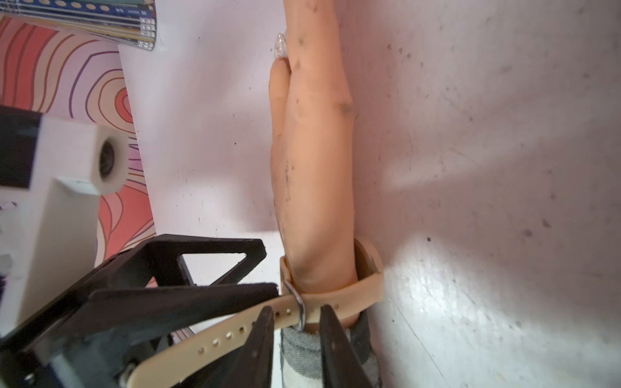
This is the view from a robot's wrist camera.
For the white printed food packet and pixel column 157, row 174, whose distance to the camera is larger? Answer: Can't see any white printed food packet.
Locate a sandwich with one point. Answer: Not in this picture.
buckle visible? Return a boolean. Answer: True
